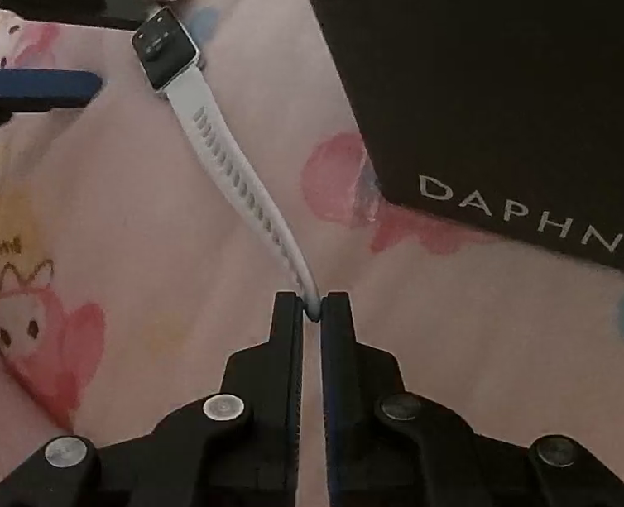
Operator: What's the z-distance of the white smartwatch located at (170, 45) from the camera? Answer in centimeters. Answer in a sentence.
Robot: From where the picture was taken, the white smartwatch located at (170, 45) is about 17.9 cm away.
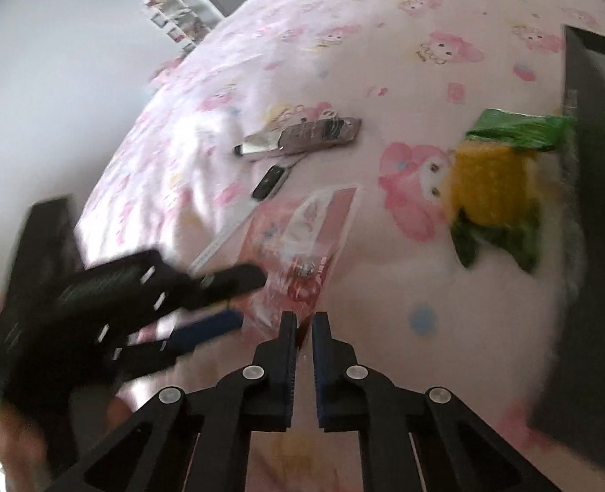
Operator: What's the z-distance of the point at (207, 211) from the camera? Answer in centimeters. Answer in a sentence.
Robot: From where the picture was taken, the point at (207, 211) is about 28.0 cm away.
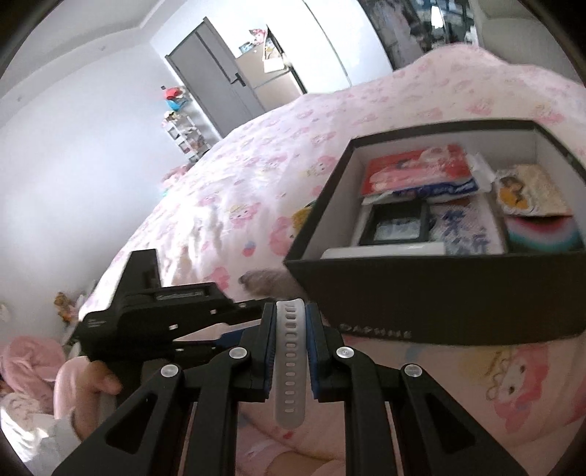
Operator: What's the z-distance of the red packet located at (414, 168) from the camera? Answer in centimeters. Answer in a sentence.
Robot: From where the picture was taken, the red packet located at (414, 168) is about 22.6 cm away.
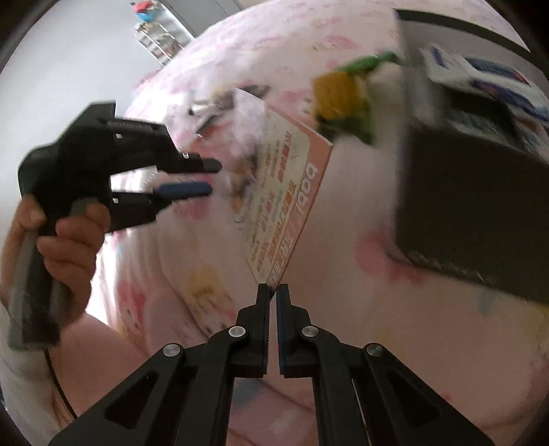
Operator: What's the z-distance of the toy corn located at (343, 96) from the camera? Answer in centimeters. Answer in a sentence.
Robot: From where the picture was taken, the toy corn located at (343, 96) is about 15.1 cm away.
